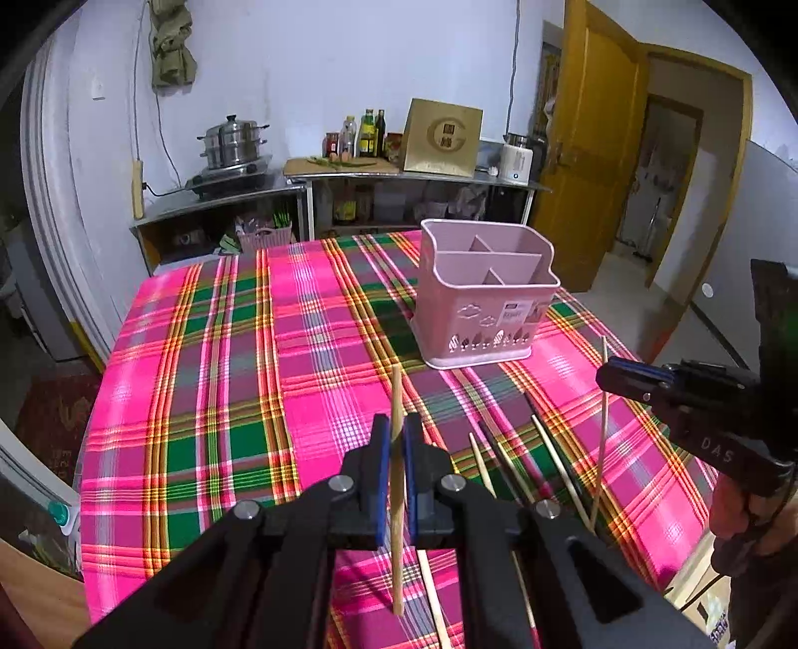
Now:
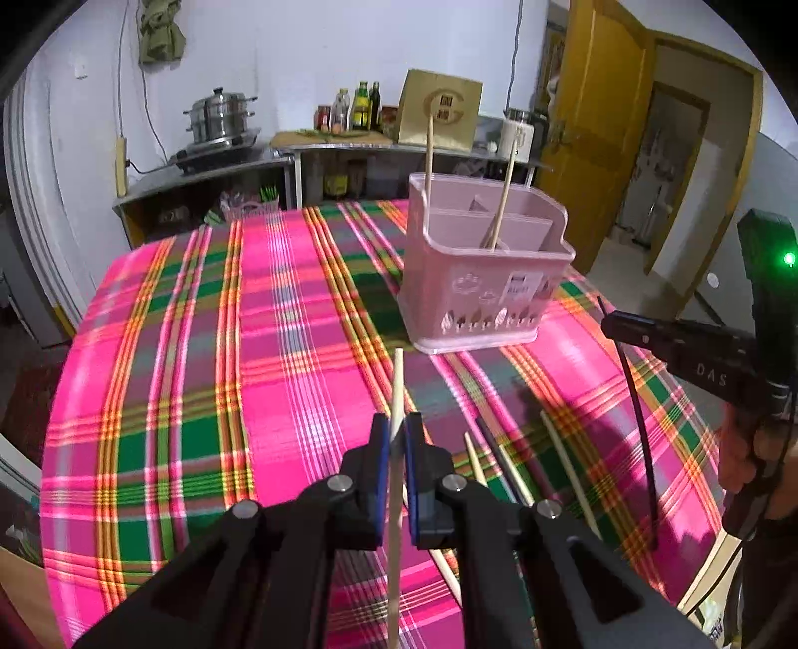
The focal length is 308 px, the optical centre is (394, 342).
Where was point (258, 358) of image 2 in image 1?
[295, 374]
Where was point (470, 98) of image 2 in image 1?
[471, 125]
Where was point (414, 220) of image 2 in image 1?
[424, 259]
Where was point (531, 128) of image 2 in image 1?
[530, 151]
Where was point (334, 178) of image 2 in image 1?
[344, 204]
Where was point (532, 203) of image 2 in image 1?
[525, 239]
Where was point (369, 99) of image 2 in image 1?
[375, 126]
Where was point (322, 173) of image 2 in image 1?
[331, 199]
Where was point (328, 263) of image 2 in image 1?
[349, 292]
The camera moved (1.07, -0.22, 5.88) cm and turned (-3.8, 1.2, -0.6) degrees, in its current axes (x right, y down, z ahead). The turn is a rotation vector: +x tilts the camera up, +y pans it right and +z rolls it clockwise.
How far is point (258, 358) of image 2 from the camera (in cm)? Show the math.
In image 1: (295, 374)
Lens distortion: too large to triangulate
Depth by eye: about 26.4 cm
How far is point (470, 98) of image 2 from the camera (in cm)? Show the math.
In image 1: (471, 125)
Lens distortion: too large to triangulate
Depth by eye: about 85.2 cm
